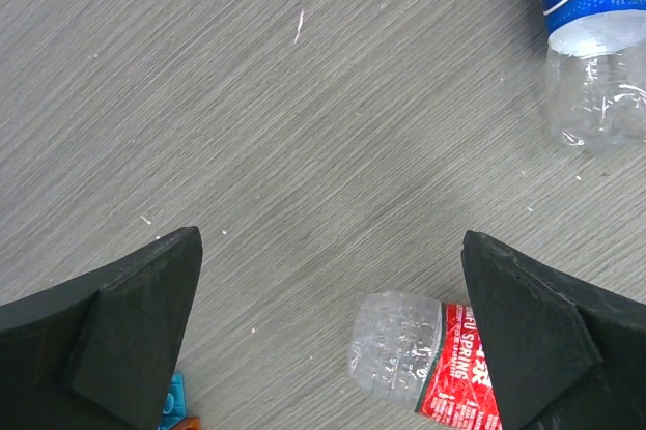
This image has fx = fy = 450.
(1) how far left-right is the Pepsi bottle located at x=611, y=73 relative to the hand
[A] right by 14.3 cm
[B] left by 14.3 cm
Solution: [A] right by 14.3 cm
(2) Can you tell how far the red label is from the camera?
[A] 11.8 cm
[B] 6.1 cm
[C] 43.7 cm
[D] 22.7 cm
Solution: [D] 22.7 cm
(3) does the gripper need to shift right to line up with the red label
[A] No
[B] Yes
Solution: [B] Yes
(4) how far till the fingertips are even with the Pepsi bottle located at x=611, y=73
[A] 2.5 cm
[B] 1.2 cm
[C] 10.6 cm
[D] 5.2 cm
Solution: [C] 10.6 cm
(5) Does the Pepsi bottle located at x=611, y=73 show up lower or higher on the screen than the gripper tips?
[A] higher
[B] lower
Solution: [A] higher
